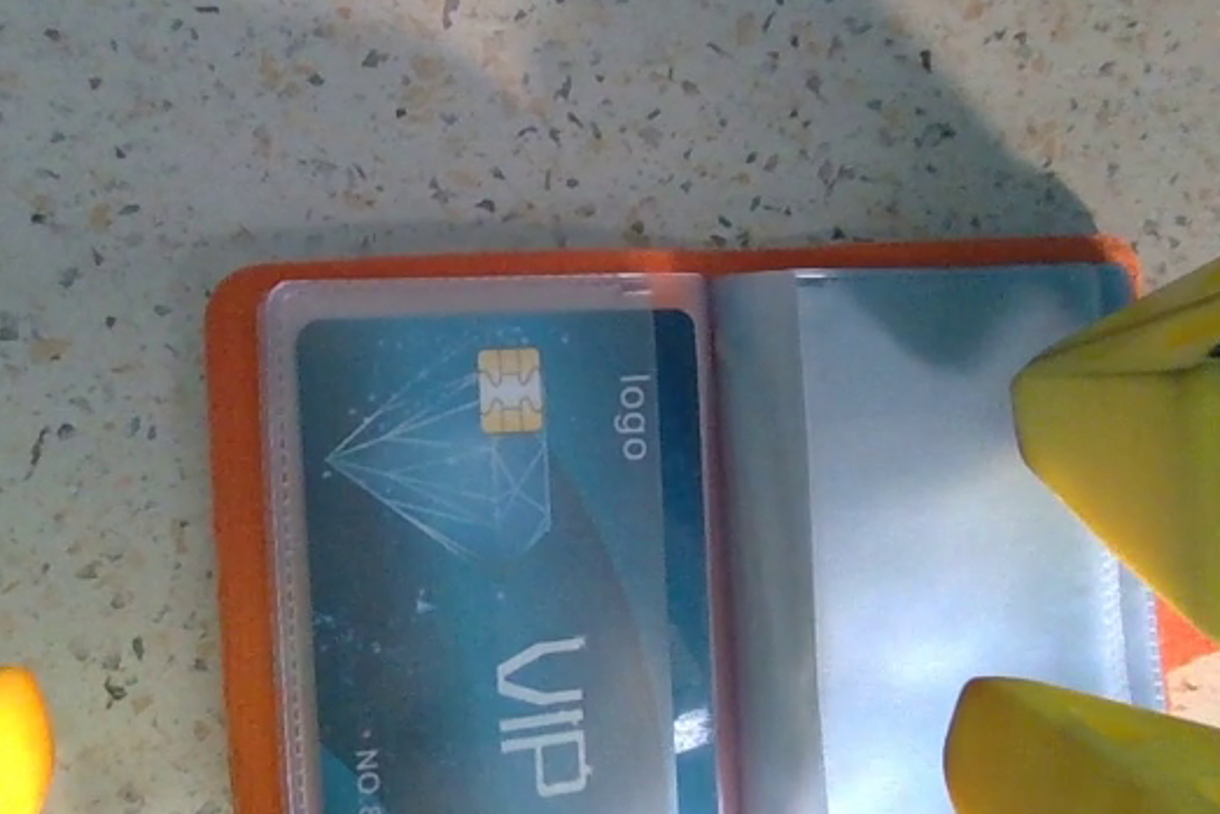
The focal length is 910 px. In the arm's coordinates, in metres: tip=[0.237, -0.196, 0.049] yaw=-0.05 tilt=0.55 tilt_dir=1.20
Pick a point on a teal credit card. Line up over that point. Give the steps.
Teal credit card: pixel (495, 602)
Spot straight below the gripper: (460, 664)
Error right in the image: about 0.005 m
Error up in the image: about 0.008 m
Image right, in the arm's axes = (cos(yaw), sin(yaw)) = (cos(-0.05), sin(-0.05)) = (0.999, -0.050)
Image up, in the arm's axes = (-sin(yaw), cos(yaw)) = (0.050, 0.999)
Move = error right * image right + error up * image up = 0.005 * (0.999, -0.050) + 0.008 * (0.050, 0.999) = (0.005, 0.008) m
New position = tip + move = (0.237, -0.196) + (0.005, 0.008) = (0.242, -0.188) m
Distance to move = sqrt(0.005^2 + 0.008^2) = 0.009 m
Lined up already (within 0.02 m)? 0.009 < 0.02, so yes
